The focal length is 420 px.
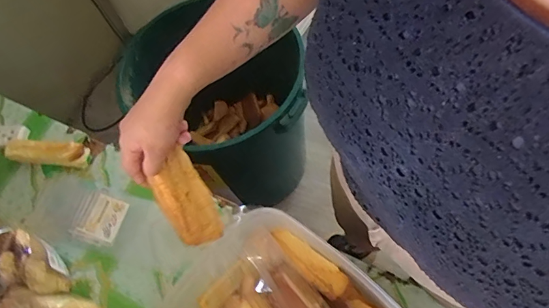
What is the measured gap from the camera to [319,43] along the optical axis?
26.0 cm

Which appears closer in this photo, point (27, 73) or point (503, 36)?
point (503, 36)

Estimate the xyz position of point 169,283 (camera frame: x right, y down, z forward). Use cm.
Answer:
(-16.6, 20.4, 67.3)

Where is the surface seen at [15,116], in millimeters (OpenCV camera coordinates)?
(-521, -76, 843)

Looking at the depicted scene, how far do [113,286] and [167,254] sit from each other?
0.331 feet

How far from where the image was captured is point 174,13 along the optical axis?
3.451ft

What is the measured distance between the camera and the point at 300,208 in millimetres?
1310

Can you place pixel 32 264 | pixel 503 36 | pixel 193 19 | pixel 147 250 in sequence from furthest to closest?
pixel 193 19
pixel 147 250
pixel 32 264
pixel 503 36

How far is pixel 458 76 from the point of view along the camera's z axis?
18.8 cm

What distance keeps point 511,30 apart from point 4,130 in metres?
0.887

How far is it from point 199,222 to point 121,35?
4.412 ft

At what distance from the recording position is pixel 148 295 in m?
0.679

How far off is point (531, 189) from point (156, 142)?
33.0cm

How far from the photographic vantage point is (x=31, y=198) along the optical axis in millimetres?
793

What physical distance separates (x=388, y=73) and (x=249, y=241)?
0.440m

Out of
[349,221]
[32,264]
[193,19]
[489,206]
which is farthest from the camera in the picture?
[193,19]

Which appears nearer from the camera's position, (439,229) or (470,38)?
(470,38)

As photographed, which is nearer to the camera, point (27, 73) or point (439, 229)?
point (439, 229)

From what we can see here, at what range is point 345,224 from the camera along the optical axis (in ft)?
2.718

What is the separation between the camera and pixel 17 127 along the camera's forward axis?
0.815m

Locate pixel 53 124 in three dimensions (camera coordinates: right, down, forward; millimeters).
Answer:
(-436, -60, 823)

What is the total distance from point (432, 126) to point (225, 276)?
18.80 inches

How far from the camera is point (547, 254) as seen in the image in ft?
0.599
